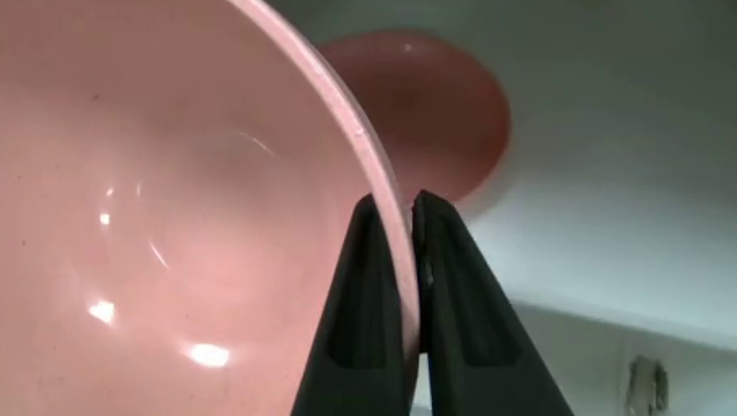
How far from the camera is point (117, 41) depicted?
0.428 feet

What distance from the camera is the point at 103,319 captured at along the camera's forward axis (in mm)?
160

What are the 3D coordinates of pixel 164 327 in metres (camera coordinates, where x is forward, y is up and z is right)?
(0.161, -0.037, -0.062)

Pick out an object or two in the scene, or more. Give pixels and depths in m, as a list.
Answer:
- bowl (94, 221): 0.161 m

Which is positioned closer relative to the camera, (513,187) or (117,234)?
(117,234)

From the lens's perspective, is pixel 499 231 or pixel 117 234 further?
pixel 499 231

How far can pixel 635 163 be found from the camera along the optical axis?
29.8 centimetres

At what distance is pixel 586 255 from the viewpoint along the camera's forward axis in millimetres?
275

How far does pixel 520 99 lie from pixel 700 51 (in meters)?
0.117

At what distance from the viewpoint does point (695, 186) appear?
286 mm

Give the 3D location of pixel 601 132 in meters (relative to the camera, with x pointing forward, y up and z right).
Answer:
(0.312, 0.044, 0.137)

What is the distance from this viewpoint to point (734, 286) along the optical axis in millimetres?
256

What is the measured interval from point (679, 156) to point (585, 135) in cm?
5.1

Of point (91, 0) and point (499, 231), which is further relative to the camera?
point (499, 231)

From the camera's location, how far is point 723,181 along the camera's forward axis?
0.285 metres

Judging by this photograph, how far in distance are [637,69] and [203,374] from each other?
1.016 ft

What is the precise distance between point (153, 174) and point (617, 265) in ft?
0.741

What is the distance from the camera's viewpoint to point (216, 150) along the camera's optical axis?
0.153m
